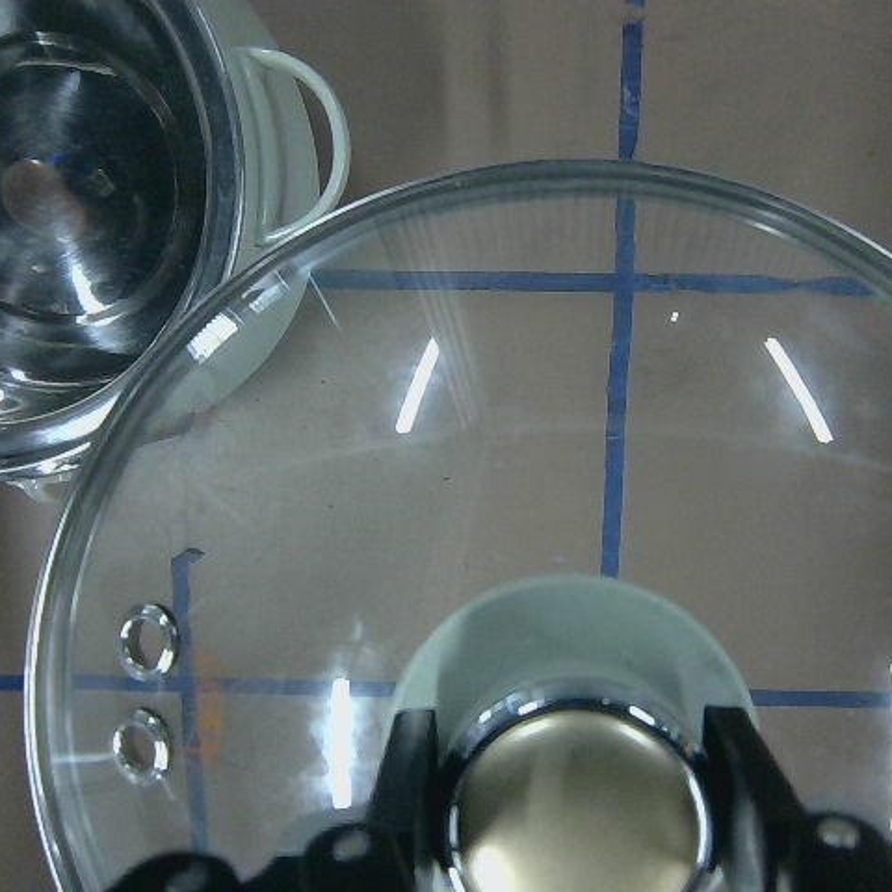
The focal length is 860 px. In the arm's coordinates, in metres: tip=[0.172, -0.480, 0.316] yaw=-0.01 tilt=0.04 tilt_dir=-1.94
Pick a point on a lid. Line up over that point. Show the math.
Lid: at (550, 372)
Where the gripper would land: (567, 757)
Gap right in the picture ≈ 0.008 m
Gap up in the picture ≈ 0.051 m
Picture right, in the arm's axes = (cos(yaw), sin(yaw)) = (cos(-0.01), sin(-0.01)) = (1.000, -0.010)
Picture up, in the arm's axes = (-sin(yaw), cos(yaw)) = (0.010, 1.000)
Move = gap right × picture right + gap up × picture up = 0.008 × (1.000, -0.010) + 0.051 × (0.010, 1.000) = (0.009, 0.051) m
New position = tip + move = (0.172, -0.480) + (0.009, 0.051) = (0.181, -0.429) m
Length of the move = √(0.009² + 0.051²) = 0.052 m
Lined up to begin with (within 0.02 m)? 0.052 ≥ 0.02, so no
